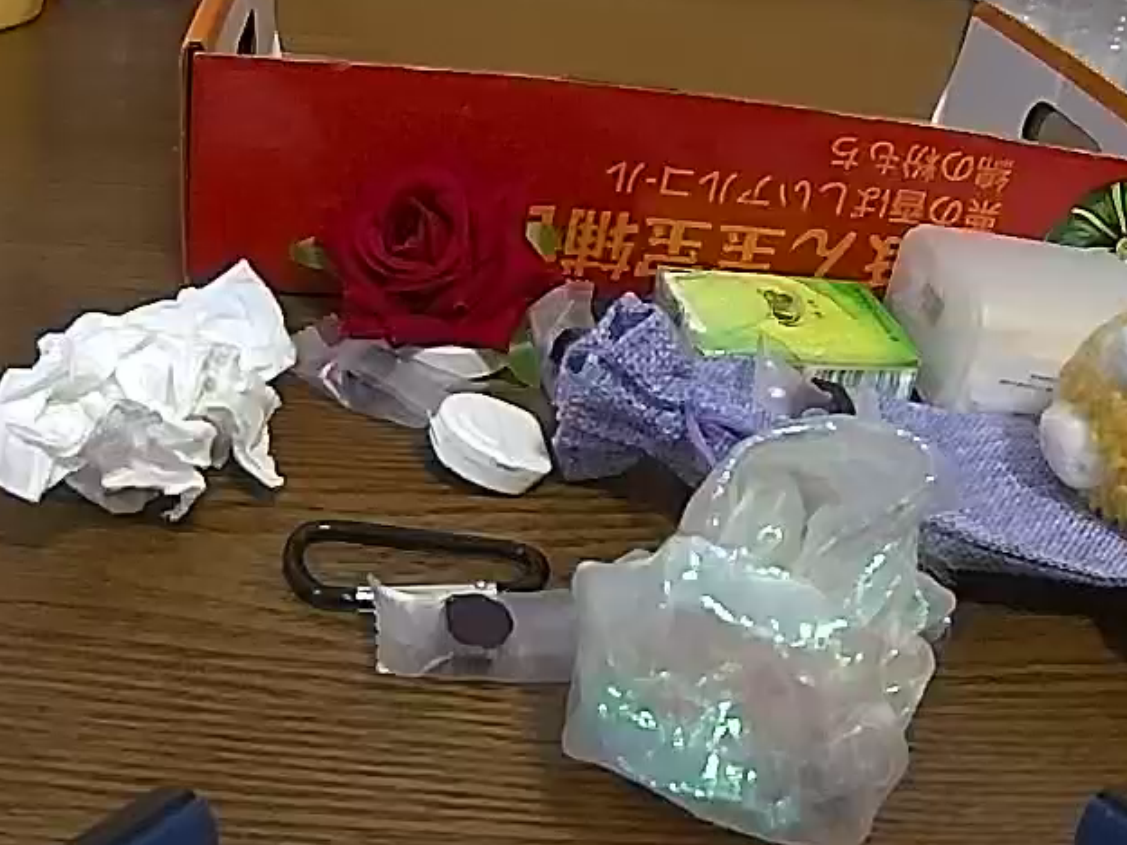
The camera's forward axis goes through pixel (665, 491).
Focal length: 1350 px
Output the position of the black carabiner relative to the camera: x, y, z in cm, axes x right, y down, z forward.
(-2.5, 2.1, 28.8)
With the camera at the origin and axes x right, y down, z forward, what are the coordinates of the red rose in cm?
(-5.4, -5.4, 33.7)
